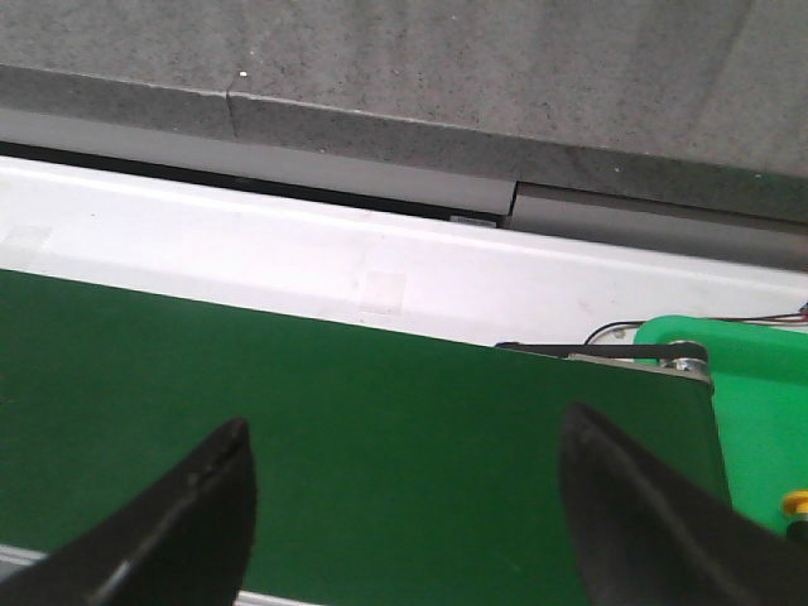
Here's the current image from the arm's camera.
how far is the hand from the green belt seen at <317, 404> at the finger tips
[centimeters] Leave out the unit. 20.6
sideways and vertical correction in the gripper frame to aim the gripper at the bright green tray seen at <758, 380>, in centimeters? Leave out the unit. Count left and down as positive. (-23.3, 13.3)
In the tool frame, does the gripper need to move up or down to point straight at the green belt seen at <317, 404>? down
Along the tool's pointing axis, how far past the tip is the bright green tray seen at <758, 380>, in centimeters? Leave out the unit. 27.3
